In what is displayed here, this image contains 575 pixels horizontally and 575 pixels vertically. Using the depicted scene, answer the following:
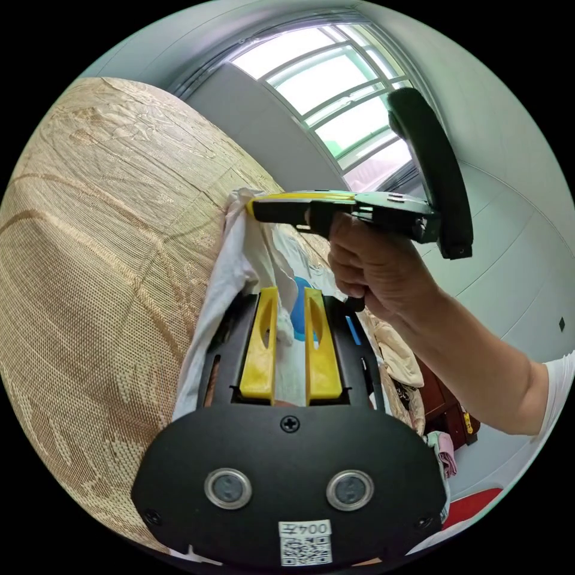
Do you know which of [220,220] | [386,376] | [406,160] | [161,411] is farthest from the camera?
[406,160]

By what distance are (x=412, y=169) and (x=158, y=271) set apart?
3.942 m

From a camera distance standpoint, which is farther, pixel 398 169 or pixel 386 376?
pixel 398 169

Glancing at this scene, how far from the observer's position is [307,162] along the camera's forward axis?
213.2 centimetres

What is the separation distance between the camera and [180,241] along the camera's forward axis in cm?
26.1

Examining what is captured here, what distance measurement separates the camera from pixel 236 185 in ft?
1.908

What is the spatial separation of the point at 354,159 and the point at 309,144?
870 millimetres

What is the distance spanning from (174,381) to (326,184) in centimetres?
306.7

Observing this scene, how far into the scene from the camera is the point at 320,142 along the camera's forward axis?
6.302ft

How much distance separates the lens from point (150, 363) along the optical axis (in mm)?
147

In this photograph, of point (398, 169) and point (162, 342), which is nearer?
point (162, 342)

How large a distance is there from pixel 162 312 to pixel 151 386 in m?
0.097

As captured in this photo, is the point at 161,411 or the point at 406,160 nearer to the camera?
the point at 161,411

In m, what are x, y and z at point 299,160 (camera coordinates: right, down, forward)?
(0.139, -2.010, 2.095)

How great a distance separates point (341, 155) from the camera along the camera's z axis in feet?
7.188

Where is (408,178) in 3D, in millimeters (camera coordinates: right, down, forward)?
(2259, -2172, 2286)

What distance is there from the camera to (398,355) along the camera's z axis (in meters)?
0.978

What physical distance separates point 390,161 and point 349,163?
914mm

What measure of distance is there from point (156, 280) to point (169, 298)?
0.034 metres

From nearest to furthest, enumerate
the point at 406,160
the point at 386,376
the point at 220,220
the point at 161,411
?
the point at 161,411 < the point at 220,220 < the point at 386,376 < the point at 406,160

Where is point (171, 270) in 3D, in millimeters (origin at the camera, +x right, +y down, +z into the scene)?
(-185, -35, 223)

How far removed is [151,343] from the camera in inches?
6.26

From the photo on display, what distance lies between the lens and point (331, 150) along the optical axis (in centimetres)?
211.7
